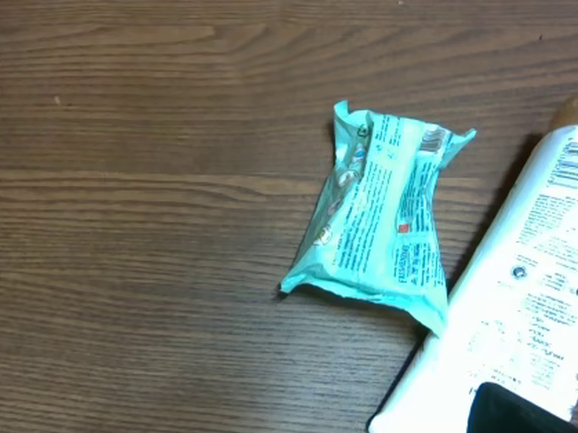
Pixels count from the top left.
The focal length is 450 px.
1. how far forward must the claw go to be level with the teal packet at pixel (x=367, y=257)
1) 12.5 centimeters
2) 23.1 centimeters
1) 12.5 centimeters
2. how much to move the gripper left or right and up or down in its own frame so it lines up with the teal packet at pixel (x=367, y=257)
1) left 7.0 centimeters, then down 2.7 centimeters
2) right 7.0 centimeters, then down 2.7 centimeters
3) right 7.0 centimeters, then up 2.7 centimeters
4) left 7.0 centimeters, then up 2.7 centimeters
2) right 7.0 centimeters, then down 2.7 centimeters
